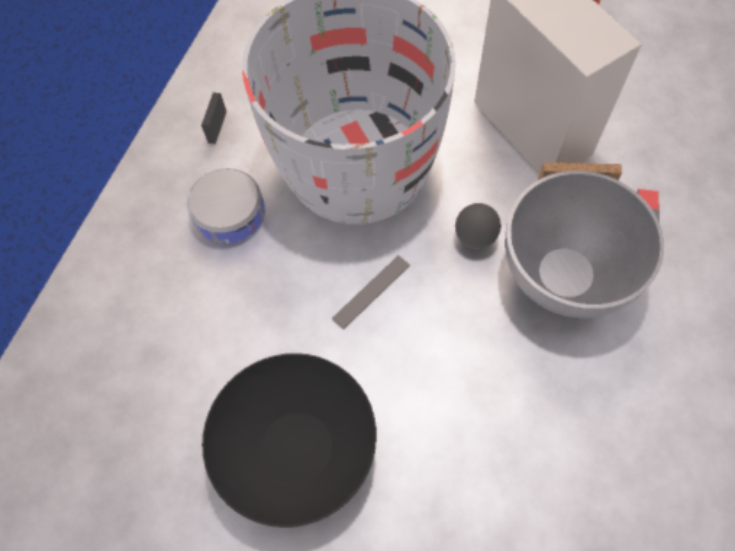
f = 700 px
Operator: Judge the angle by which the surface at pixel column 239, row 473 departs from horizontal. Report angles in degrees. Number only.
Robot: 37
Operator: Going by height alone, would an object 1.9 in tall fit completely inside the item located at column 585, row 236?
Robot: yep
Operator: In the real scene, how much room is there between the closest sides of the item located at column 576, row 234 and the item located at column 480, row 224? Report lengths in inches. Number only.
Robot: 0.6
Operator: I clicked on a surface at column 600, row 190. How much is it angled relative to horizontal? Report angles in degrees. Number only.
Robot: 82
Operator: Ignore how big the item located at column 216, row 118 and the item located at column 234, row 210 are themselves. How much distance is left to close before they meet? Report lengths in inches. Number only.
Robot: 2.3
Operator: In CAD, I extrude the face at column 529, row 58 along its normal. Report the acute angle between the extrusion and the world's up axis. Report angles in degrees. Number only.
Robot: 90
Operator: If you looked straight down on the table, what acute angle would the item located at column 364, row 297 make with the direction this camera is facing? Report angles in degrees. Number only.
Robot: 48
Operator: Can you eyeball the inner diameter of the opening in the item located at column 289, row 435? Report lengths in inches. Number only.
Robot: 6.4
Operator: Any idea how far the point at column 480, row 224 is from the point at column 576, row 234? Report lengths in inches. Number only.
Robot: 4.7
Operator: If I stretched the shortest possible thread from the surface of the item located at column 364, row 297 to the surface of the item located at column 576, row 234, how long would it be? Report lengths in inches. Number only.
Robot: 4.4
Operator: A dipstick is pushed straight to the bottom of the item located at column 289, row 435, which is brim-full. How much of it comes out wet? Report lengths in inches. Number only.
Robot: 2.1
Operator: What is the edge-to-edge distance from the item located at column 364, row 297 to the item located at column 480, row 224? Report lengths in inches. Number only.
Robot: 2.4
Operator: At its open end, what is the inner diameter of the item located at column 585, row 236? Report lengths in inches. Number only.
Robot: 6.0
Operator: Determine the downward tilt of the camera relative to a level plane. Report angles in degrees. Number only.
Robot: 64
